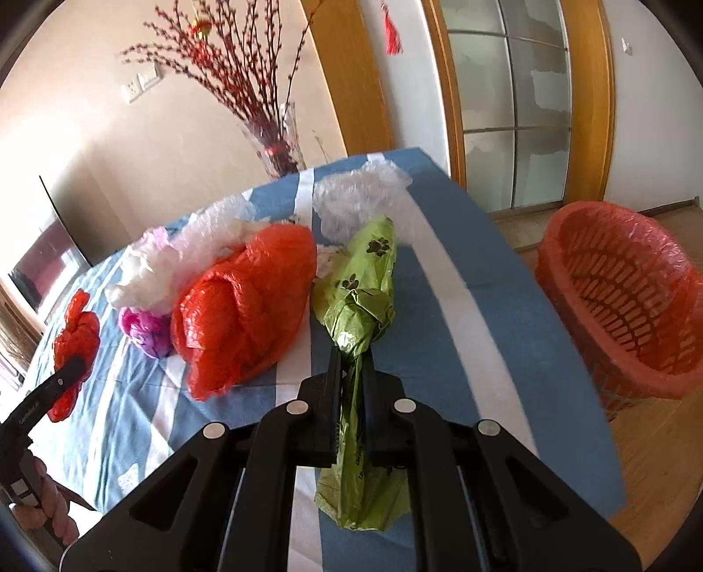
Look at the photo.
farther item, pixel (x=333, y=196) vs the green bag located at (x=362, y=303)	Pixel (x=333, y=196).
